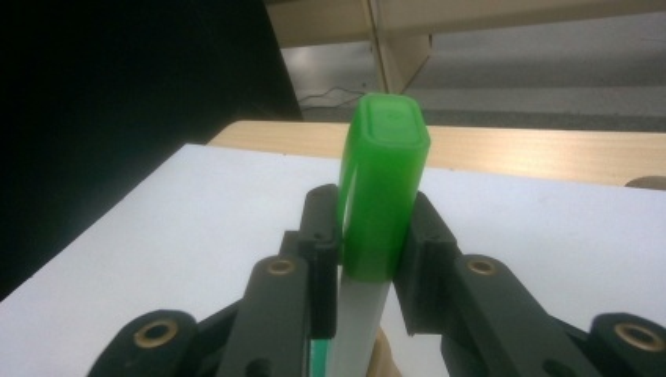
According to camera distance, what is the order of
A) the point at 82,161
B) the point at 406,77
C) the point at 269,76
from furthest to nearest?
the point at 406,77, the point at 269,76, the point at 82,161

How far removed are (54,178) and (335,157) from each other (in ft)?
1.824

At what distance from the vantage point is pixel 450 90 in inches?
70.43

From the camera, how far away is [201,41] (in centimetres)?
91.8

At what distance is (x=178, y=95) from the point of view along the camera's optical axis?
2.795ft

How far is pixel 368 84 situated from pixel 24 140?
177.5 centimetres

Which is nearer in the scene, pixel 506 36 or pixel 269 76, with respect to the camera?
pixel 269 76

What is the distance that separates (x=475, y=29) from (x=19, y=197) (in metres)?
1.619

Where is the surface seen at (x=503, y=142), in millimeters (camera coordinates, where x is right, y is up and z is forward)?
(180, 49, 358)

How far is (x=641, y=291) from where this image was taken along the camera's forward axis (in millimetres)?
198

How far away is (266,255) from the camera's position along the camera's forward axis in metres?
0.304

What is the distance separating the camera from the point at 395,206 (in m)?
0.075

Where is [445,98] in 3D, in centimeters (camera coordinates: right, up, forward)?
(57.6, 46.2, 174.2)

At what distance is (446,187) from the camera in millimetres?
303

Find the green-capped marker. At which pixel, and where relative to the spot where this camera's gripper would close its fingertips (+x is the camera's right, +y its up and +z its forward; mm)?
[382, 195], offset (2, 5, -38)

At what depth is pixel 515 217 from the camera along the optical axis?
0.851 ft

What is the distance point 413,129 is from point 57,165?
76.6cm

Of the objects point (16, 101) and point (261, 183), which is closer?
point (261, 183)
